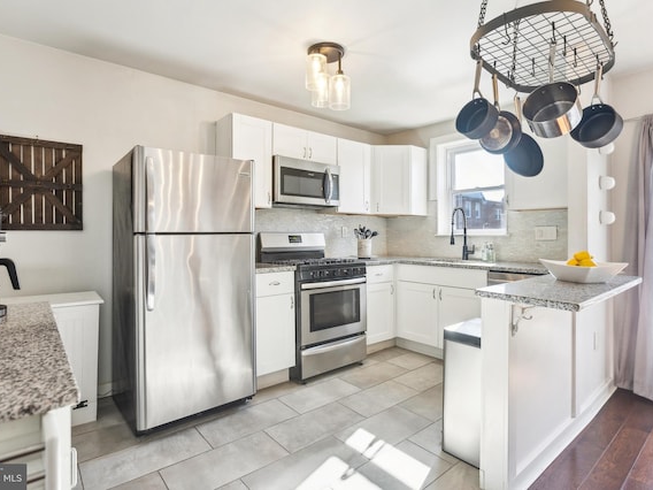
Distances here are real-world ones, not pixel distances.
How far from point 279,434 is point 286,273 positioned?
118cm

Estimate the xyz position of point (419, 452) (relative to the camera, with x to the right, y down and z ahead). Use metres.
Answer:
(0.50, 1.13, 2.10)

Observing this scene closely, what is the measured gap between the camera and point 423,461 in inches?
79.4

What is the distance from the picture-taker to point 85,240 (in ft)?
8.66

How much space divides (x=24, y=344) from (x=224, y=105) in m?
2.67

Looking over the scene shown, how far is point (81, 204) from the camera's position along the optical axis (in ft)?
8.57

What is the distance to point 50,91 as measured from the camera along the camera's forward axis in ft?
8.16

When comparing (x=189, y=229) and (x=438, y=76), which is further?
(x=438, y=76)

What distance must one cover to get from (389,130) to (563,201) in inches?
82.9

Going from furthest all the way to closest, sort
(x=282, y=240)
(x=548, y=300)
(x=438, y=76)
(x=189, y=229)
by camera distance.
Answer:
(x=282, y=240)
(x=438, y=76)
(x=189, y=229)
(x=548, y=300)

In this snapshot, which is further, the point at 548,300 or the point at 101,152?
the point at 101,152

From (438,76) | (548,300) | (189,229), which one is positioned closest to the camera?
(548,300)

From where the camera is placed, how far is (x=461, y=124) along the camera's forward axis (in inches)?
66.5

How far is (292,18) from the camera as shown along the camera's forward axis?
218cm

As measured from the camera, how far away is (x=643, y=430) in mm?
2372

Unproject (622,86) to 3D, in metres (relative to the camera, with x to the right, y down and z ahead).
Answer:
(2.27, -1.21, 3.00)

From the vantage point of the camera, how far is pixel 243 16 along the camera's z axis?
2159 mm

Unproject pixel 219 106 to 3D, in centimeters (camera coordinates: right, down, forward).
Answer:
(-93, -119, 325)

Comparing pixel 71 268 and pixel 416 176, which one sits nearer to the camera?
pixel 71 268

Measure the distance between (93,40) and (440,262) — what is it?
314cm

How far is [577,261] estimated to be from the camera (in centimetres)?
195

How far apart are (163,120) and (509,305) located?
2.73 m

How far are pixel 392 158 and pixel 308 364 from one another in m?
2.33
